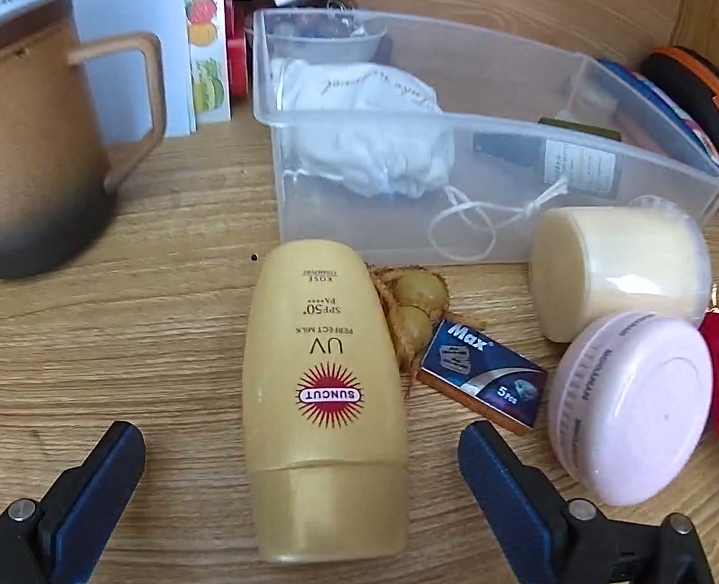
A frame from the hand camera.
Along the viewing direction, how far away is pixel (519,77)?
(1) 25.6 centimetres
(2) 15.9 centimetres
1

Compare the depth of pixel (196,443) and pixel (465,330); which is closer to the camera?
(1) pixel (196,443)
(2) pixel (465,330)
1

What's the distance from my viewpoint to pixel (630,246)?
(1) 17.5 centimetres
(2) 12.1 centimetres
2

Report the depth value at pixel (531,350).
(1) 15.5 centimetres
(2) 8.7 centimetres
1

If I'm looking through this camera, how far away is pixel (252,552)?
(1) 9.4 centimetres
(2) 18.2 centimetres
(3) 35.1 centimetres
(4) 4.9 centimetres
1

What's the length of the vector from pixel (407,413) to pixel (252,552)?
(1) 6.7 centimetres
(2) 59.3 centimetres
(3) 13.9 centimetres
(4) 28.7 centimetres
1

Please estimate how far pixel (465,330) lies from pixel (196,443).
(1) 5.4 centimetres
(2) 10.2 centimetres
2

